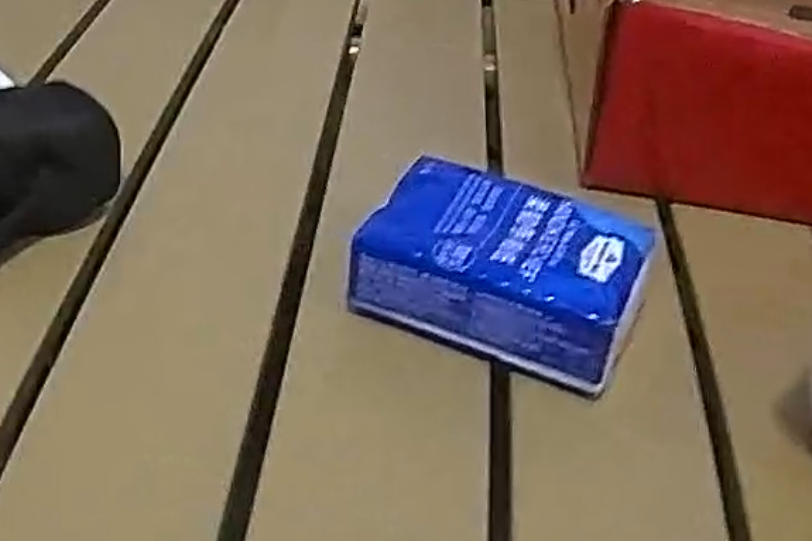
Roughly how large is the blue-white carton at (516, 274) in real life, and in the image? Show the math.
Real size ~ 7.7 cm
Edge pixels: (366, 220), (634, 316)
Size in the image = sqrt((634 - 366)**2 + (316 - 220)**2) = 285 px
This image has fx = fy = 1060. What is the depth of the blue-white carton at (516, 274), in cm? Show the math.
Depth = focal length * real size / size in the image = 1060 * 7.7 / 285 = 28.6 cm
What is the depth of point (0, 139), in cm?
31.3
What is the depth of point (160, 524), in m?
0.236
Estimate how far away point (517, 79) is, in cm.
42.7
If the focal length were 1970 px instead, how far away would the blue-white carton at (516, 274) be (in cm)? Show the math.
Depth = focal length * real size / size in the image = 1970 * 7.7 / 285 = 53.2 cm
